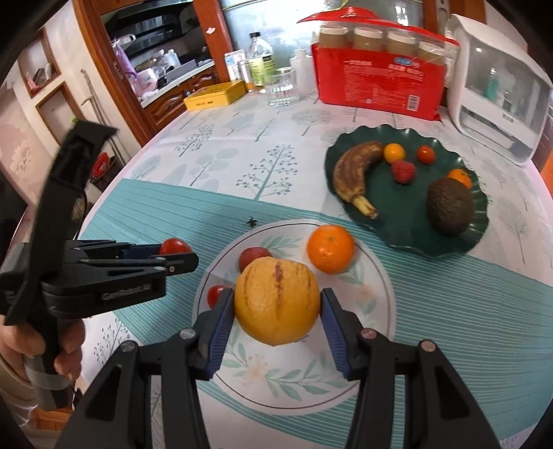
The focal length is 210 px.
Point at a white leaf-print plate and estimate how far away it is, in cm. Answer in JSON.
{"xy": [296, 378], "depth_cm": 15.4}
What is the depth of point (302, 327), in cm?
10.0
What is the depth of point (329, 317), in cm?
9.5
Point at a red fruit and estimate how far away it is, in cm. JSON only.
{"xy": [404, 170], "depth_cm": 21.6}
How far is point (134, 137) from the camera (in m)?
1.048
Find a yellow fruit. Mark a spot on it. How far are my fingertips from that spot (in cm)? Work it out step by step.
Where the fingertips would meet: at (279, 295), depth ~ 12.9 cm
Yellow fruit: at (277, 299), depth ~ 9.7 cm
Ahead = object depth - fingertip depth = 9.7 - 12.9 = -3.2 cm
Right of the fingertips ~ -0.1 cm
Down from the fingertips ~ -0.7 cm
Distance = sqrt(ahead**2 + right**2 + down**2) = sqrt((-3.2)**2 + (-0.1)**2 + (-0.7)**2) = 3.3 cm
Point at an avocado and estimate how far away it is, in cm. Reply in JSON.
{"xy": [450, 206], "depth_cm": 15.8}
